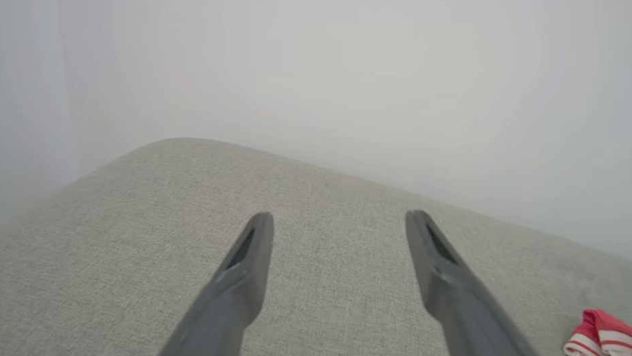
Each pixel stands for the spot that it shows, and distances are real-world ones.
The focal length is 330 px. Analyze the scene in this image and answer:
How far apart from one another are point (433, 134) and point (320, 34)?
259mm

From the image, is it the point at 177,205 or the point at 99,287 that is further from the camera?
the point at 177,205

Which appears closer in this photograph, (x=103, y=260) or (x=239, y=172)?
(x=103, y=260)

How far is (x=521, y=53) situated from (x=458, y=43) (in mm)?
99

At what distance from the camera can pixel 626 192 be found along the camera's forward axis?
0.567 meters

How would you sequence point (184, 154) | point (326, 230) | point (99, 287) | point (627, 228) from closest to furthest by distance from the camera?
point (99, 287) < point (326, 230) < point (184, 154) < point (627, 228)

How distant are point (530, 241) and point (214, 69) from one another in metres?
0.548

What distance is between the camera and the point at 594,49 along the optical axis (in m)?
0.461

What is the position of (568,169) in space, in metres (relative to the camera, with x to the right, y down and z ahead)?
(0.464, -0.016, 0.567)

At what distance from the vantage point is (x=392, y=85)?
55.0cm

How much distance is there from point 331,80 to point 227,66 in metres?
0.183

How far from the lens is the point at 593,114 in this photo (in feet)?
1.680

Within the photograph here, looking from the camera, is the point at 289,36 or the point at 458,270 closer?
the point at 458,270

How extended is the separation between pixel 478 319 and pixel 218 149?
0.444 m

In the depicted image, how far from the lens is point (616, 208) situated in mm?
586

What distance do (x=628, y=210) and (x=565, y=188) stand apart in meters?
0.141

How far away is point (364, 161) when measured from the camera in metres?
0.628

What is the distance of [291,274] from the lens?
0.281m

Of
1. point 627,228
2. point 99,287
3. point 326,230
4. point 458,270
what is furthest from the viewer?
point 627,228

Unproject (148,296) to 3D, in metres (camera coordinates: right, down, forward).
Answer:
(-0.119, 0.085, 0.248)

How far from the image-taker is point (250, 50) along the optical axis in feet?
1.851

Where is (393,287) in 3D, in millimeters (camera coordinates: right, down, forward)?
(67, 93, 281)

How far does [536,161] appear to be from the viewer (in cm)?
56.9
